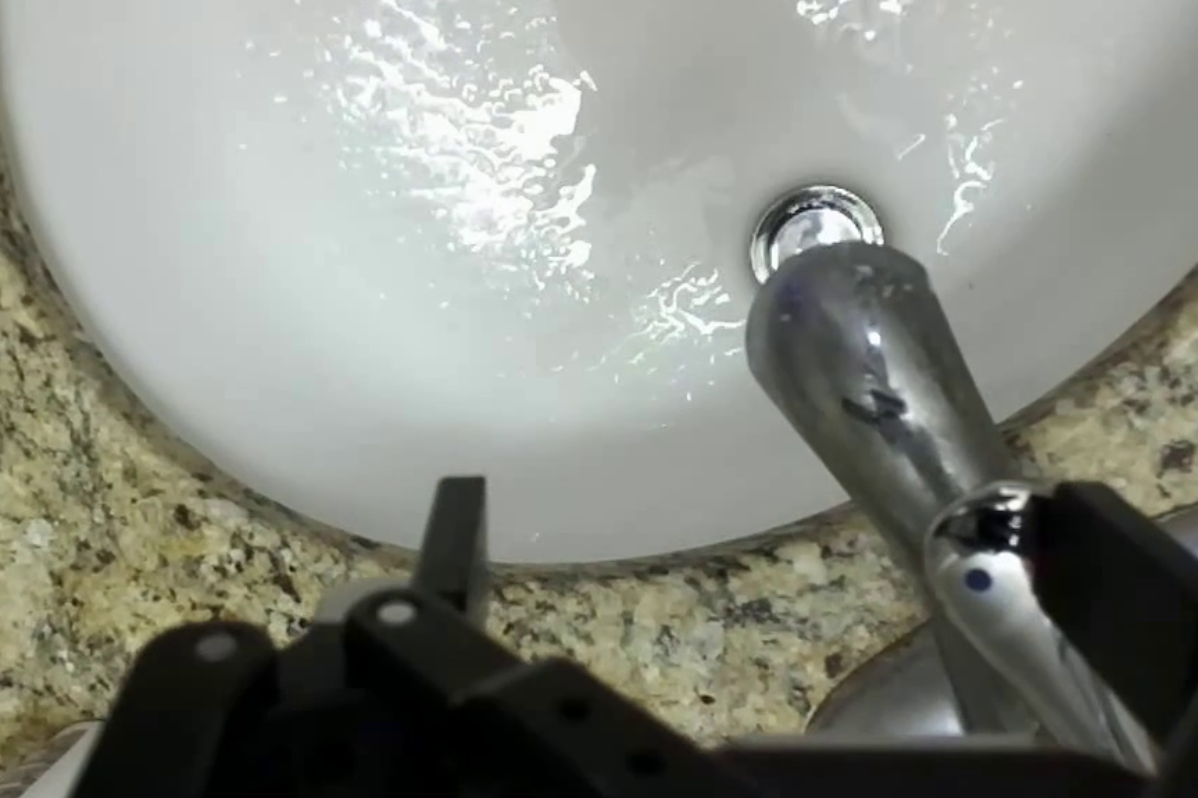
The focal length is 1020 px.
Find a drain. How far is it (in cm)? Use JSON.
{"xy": [818, 217], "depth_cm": 27.3}
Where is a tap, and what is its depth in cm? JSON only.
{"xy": [861, 369], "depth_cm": 20.4}
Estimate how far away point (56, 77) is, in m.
0.31
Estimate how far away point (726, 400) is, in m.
0.29
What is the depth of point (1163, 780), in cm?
8.2
